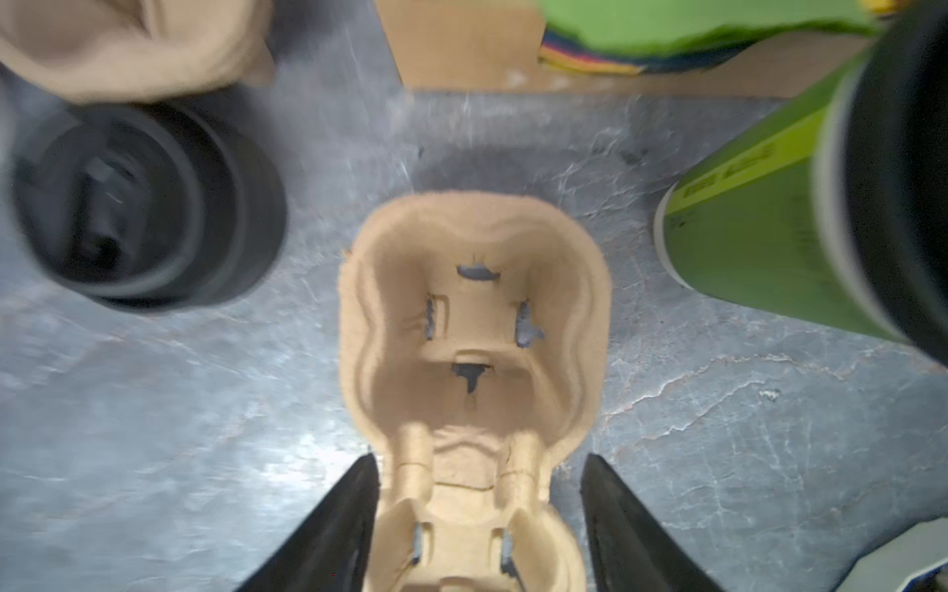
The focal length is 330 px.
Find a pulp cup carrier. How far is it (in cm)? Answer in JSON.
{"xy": [472, 317], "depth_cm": 17.2}
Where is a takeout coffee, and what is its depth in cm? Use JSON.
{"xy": [759, 245], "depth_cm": 10.3}
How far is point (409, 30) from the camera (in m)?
0.131
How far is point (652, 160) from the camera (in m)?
0.174
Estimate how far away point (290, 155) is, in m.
0.172
